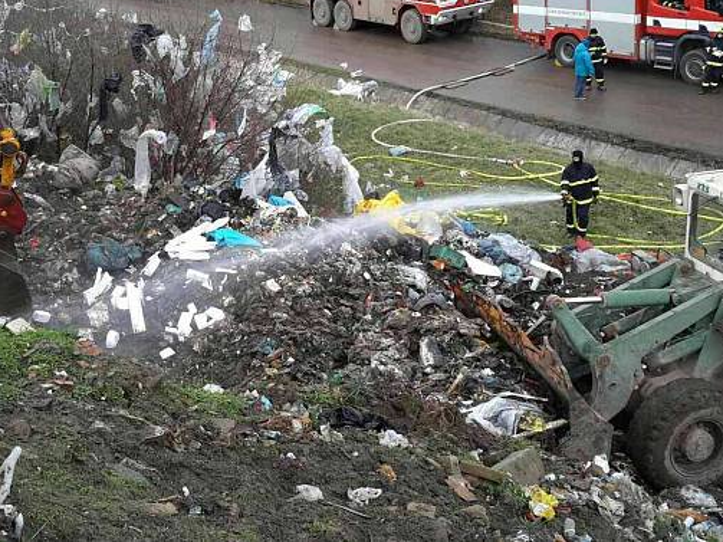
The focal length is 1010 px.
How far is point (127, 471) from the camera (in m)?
5.859
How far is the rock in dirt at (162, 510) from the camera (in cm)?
547.1
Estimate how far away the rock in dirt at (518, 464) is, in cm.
657.4
